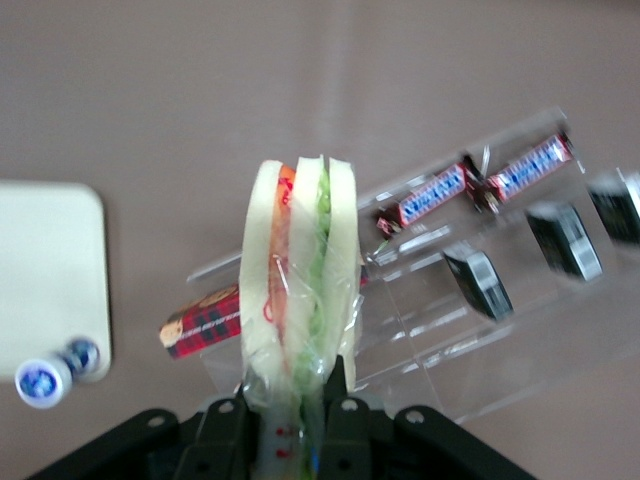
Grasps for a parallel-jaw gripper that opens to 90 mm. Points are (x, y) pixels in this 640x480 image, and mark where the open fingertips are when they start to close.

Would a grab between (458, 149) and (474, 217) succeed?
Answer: Yes

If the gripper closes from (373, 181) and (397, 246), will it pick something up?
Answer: No

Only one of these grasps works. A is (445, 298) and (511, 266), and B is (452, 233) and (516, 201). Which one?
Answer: A

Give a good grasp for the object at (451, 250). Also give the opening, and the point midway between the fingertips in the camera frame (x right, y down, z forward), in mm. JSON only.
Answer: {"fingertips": [[455, 291], [498, 268]], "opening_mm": 52, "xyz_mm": [162, 42, 409]}

